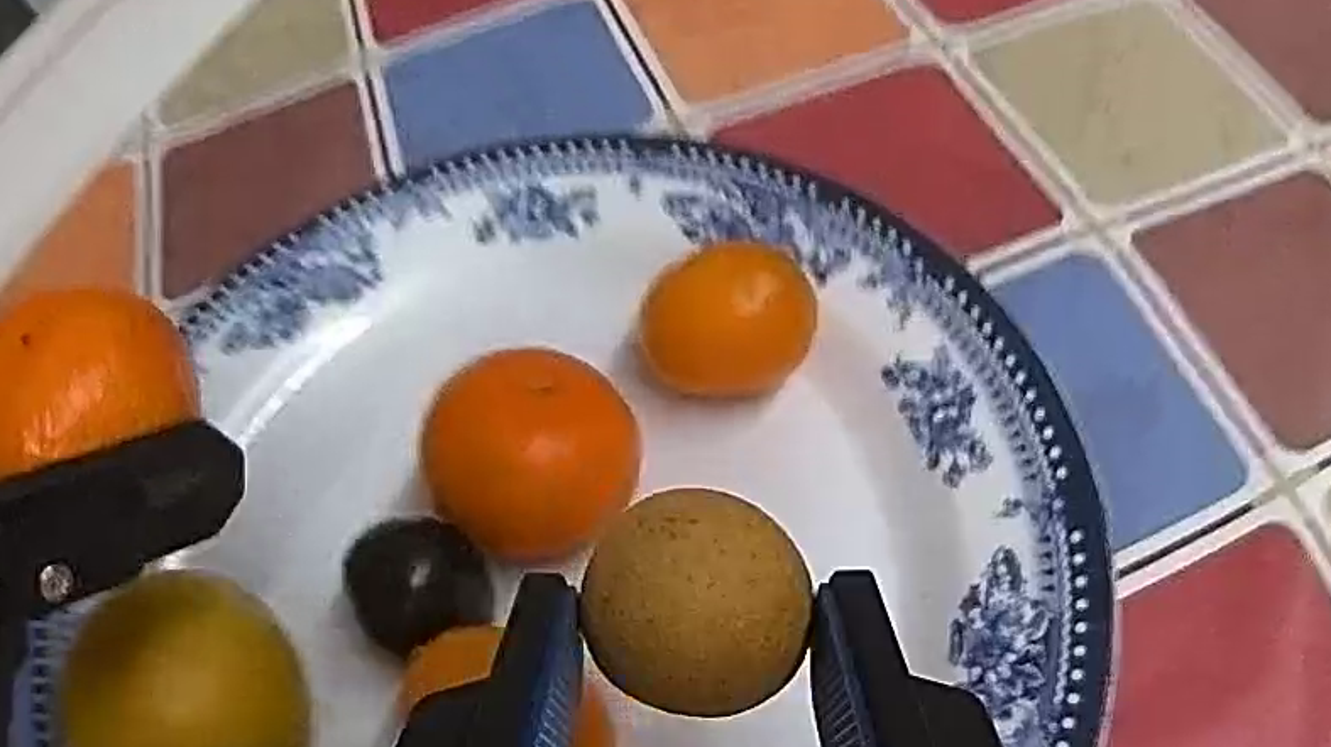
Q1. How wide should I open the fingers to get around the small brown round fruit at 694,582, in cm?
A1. 2.6 cm

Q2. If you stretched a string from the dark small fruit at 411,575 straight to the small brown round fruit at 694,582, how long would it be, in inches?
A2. 3.2 in

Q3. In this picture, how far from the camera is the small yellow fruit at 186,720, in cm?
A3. 14.5 cm

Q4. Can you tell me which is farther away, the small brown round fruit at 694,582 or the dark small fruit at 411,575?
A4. the dark small fruit

